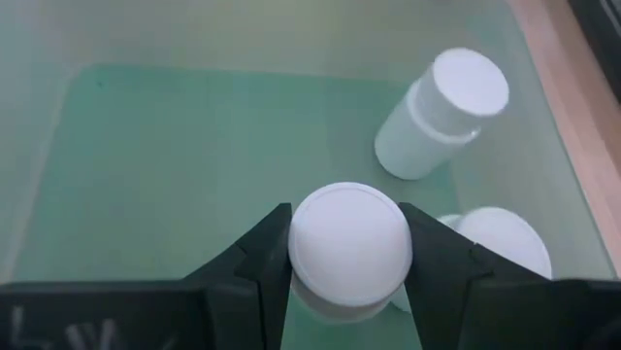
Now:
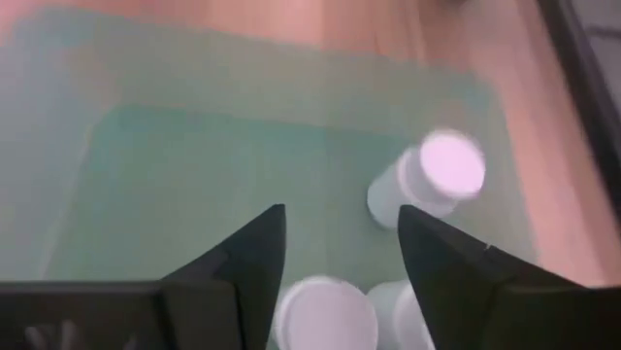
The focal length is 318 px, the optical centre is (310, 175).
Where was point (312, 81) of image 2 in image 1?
[305, 31]
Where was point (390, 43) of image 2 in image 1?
out of view
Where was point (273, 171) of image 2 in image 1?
[268, 125]
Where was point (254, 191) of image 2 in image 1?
[249, 146]
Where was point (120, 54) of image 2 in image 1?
[91, 13]
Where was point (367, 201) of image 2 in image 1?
[374, 150]
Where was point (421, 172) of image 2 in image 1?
[437, 95]
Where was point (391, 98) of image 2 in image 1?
[391, 45]
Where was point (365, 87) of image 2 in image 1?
[362, 35]
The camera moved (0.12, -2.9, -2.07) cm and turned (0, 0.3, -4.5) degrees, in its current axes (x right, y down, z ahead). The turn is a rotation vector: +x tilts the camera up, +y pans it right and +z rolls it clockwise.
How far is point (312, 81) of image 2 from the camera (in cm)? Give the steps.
In image 1: (305, 31)
Lens distortion: small
Without the rotation = (305, 31) rotated by (0, -0.3, 4.5) degrees = (315, 31)
Disparity in y = 31 - 81 = -50 px
Pixels from centre = 31 - 175 = -144 px
Depth = (focal length * move down - pixels from centre * move ahead) / disparity = (318 * (-2.9) - (-144) * (-2.07)) / (-50) = (-922.2 - 298.08) / (-50) = -1220.28 / (-50) = 24.4 cm
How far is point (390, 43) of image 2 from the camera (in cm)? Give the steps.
In image 1: out of view, so can't triangulate
Depth ≈ 27.3 cm
